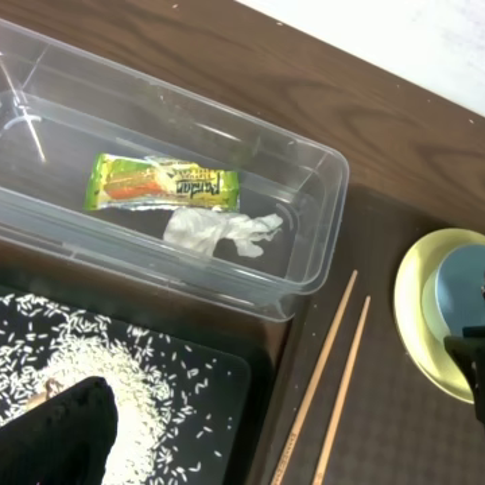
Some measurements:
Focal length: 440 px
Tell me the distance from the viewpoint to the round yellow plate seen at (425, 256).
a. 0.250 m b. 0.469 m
b
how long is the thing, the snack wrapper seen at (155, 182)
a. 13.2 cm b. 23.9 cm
a
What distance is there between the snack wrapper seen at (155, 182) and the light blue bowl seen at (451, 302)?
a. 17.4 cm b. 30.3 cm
b
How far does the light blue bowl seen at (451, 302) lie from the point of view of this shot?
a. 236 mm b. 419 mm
b
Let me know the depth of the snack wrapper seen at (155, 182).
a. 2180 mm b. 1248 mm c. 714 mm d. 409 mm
d
